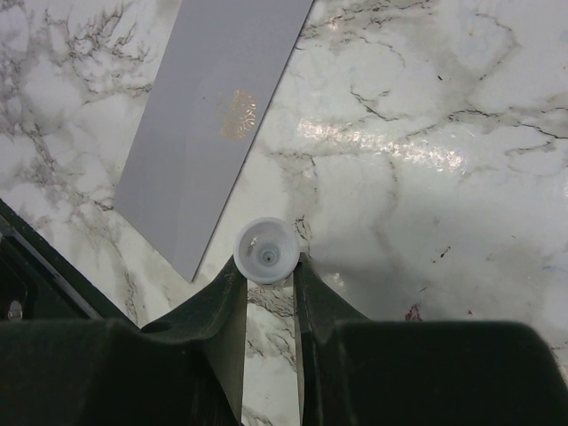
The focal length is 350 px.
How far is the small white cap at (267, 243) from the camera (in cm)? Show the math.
True size ≈ 2.1 cm
Endpoints: (267, 217), (267, 283)
Size in the image = 283 - 217 = 66 px
Distance from the camera = focal length · true size / size in the image = 350 · 2.1 / 66 = 11.1 cm
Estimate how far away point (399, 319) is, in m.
0.158
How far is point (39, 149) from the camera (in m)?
0.362
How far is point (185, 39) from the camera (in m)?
0.241
